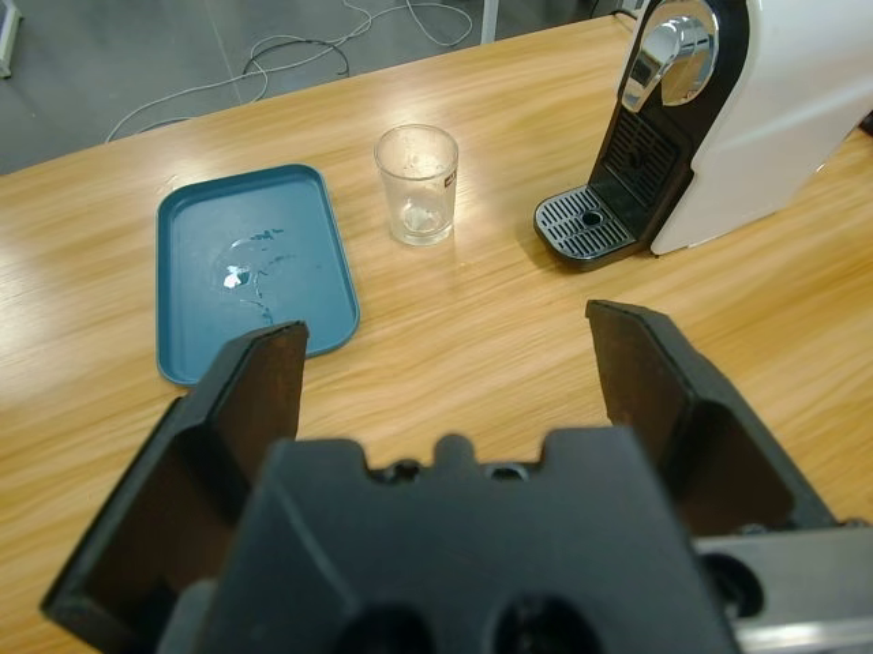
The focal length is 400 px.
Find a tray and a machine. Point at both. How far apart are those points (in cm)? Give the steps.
Tray: pixel (253, 266), depth ~ 39.2 cm
Machine: pixel (709, 123), depth ~ 27.1 cm
Difference across the image ~ 37.2 cm
Depth difference = 39.2 - 27.1 = 12.1 cm
Straight-line distance = sqrt(difference across the image**2 + depth difference**2) = sqrt(37.2**2 + 12.1**2) = 39.1 cm
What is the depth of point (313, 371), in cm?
34.5
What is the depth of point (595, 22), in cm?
60.2
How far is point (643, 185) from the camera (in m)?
0.348
